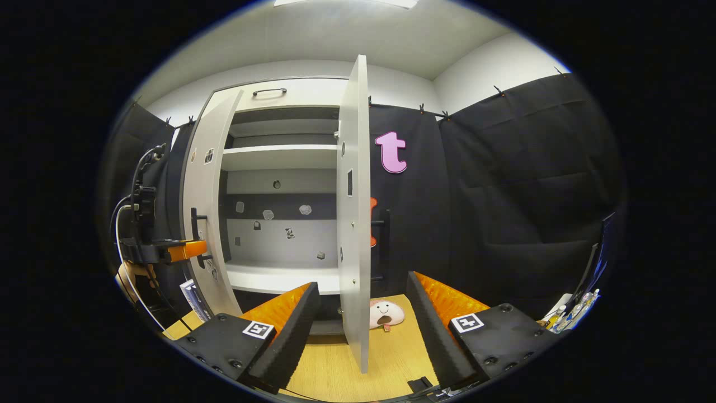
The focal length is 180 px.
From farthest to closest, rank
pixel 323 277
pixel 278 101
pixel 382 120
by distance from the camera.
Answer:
pixel 382 120
pixel 323 277
pixel 278 101

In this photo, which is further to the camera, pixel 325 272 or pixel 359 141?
pixel 325 272

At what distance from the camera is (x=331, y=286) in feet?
0.86

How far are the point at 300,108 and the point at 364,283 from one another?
28.4 cm

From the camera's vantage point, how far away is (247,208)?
1.121 ft

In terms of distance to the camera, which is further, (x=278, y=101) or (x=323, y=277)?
(x=323, y=277)

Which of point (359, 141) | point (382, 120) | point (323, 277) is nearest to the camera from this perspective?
point (359, 141)

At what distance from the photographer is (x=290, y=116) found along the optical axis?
10.33 inches

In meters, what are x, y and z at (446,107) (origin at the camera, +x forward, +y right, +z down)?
(0.805, 0.508, -0.649)

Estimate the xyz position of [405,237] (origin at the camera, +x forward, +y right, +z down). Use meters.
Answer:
(0.508, 0.138, 0.106)

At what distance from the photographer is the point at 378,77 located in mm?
771

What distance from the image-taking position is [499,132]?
0.35 metres

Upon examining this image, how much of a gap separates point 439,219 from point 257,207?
511mm

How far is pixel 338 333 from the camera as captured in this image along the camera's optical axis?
0.26m

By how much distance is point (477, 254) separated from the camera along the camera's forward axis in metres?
0.44

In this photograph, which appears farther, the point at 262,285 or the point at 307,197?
the point at 307,197

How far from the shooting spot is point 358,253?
0.372 feet

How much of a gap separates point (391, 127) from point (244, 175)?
0.45 m

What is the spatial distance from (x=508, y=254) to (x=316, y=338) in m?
0.54

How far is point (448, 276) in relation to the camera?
519 millimetres

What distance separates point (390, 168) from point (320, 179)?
0.723ft

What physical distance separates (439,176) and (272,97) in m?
0.52

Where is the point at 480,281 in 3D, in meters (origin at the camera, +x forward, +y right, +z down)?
(0.412, 0.377, 0.266)
